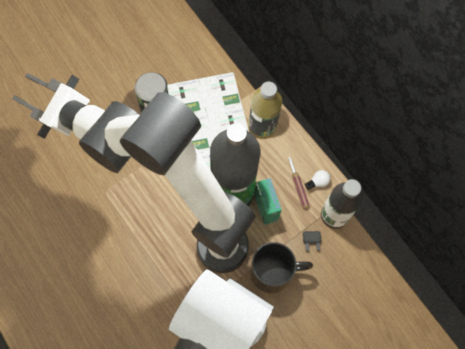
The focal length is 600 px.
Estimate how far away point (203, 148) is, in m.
1.270
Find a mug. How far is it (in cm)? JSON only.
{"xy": [275, 267], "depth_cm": 119.6}
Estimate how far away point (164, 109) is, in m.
0.805
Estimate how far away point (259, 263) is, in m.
1.198
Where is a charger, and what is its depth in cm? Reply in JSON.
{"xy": [312, 238], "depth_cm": 121.0}
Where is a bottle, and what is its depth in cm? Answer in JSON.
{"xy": [341, 204], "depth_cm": 110.8}
